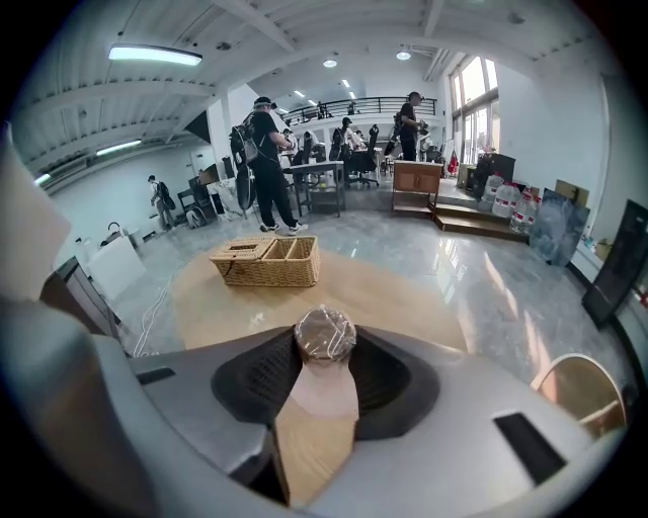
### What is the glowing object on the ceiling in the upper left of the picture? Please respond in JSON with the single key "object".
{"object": "ceiling light"}

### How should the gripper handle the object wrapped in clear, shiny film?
It should be held gently but securely, so that the film does not tear or slip.

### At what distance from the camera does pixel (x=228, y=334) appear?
From where the picture was taken, pixel (x=228, y=334) is about 0.30 m away.

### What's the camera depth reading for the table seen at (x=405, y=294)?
The table seen at (x=405, y=294) lies at roughly 0.35 m from the camera.

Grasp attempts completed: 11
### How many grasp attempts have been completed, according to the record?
According to the record, 11 grasp attempts have been completed.

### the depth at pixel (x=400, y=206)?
The z-distance from the camera to pixel (x=400, y=206) is 2.14 m.

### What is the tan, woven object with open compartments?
A wicker basket

